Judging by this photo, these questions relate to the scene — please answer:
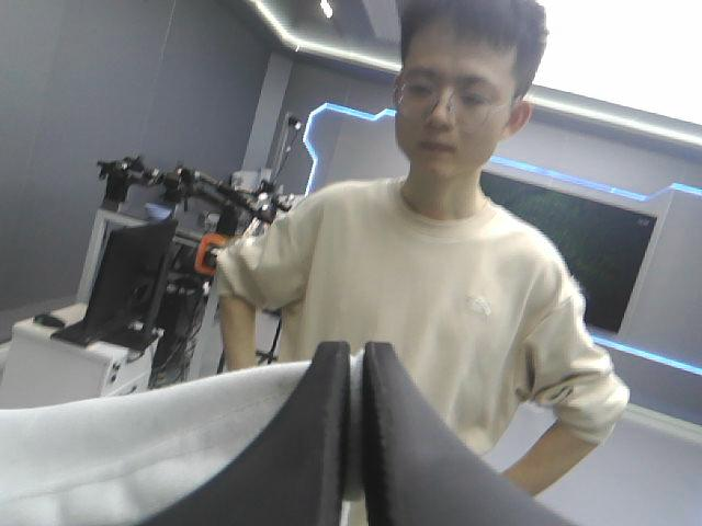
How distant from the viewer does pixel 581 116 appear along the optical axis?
4721mm

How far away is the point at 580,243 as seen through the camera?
475.4cm

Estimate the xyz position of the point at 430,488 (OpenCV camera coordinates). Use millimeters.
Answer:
(10, 31, 67)

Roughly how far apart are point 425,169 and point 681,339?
4.513 m

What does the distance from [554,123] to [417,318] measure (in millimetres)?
4472

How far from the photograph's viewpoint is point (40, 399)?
194.0 centimetres

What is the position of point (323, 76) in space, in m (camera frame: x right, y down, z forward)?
(-0.265, -1.606, 5.401)

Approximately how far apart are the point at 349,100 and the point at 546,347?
474.7 cm

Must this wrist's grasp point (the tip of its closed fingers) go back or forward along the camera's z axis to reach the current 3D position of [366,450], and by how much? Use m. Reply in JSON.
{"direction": "back", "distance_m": 0.022}

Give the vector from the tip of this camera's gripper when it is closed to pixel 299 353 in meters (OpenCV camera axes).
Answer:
(-0.081, 0.155, 0.750)

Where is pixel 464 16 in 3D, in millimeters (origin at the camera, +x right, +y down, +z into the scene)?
(140, -268, 664)

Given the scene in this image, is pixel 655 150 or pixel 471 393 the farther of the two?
pixel 655 150

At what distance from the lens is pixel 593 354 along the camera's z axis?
2.641 feet

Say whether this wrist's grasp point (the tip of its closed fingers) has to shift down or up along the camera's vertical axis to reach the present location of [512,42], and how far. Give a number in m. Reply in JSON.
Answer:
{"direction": "up", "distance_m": 0.271}

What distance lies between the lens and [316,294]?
2.808 ft

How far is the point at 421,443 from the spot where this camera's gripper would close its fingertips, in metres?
0.044

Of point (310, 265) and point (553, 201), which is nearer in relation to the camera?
point (310, 265)

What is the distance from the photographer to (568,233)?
477.6 centimetres

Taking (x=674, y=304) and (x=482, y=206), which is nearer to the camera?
(x=482, y=206)

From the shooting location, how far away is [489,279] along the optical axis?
777mm

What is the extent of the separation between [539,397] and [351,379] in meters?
0.822

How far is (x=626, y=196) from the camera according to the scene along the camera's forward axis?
4.677 metres

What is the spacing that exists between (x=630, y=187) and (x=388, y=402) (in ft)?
16.978

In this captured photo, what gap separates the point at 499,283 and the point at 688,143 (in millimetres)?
4694

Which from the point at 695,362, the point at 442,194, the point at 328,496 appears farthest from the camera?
the point at 695,362

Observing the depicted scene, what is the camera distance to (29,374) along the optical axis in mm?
1942

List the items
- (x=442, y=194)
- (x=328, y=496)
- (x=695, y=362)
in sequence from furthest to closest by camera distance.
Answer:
(x=695, y=362), (x=442, y=194), (x=328, y=496)
